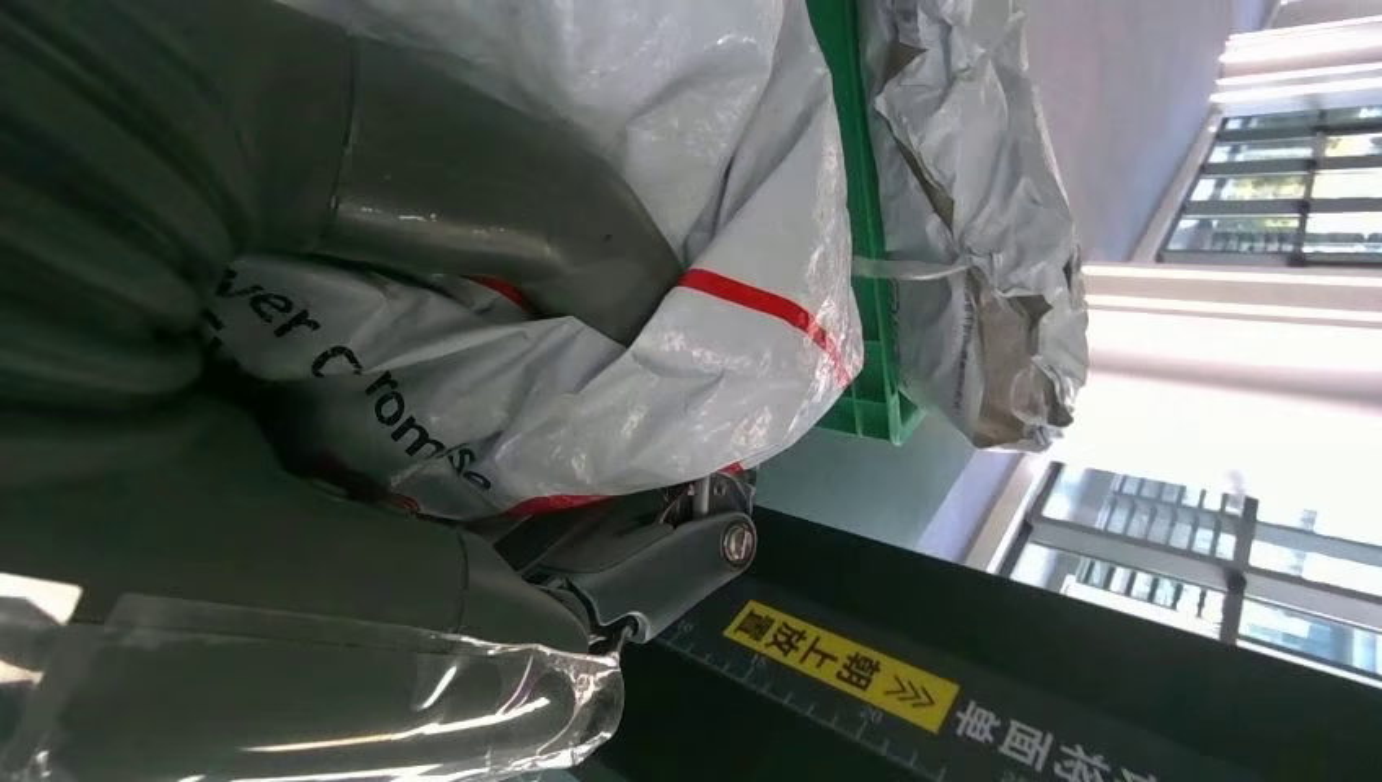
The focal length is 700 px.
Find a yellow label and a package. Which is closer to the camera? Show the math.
Yellow label: pixel (818, 652), depth ≈ 27.1 cm
Package: pixel (991, 325), depth ≈ 37.0 cm
Compare the depths: 27.1 < 37.0
Closer to the camera: yellow label
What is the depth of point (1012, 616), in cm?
26.3
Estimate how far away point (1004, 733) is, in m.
0.227
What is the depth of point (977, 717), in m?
0.233
